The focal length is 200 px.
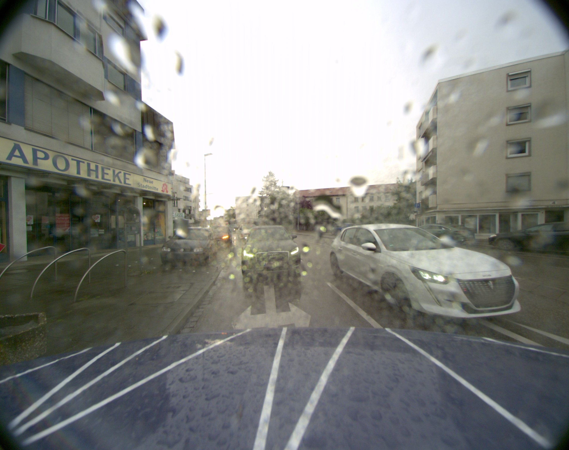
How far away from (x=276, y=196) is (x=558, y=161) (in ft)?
124

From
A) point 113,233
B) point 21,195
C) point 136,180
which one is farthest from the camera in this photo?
point 136,180

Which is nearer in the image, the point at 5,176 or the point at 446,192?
the point at 5,176

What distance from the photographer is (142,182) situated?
39.6 ft

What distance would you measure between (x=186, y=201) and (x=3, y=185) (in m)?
58.3

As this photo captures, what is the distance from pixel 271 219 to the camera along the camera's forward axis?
55988mm

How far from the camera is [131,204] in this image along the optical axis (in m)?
11.8

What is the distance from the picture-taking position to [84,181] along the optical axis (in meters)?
9.07

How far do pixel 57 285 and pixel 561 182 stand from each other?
29390 mm

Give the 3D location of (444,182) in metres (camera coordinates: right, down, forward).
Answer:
(14.49, -4.06, 18.23)

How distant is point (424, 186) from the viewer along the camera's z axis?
23.4 meters

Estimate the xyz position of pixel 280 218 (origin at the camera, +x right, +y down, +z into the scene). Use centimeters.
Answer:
(-121, -210, 4899)

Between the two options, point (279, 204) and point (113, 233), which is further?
point (279, 204)

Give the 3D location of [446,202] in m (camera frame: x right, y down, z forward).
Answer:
(14.67, -2.24, 18.18)

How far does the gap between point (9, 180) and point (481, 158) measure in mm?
28710

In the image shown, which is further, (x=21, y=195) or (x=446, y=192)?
(x=446, y=192)

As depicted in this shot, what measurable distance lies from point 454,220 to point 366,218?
12.7 m

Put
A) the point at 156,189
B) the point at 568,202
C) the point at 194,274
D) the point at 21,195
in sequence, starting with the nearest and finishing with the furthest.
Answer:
the point at 194,274 < the point at 21,195 < the point at 156,189 < the point at 568,202

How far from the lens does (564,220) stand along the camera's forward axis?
15.5m

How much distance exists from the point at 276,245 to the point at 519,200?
72.1ft

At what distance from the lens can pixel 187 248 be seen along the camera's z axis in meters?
7.29

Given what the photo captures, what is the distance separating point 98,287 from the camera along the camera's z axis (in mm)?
5171

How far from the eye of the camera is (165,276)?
644 cm
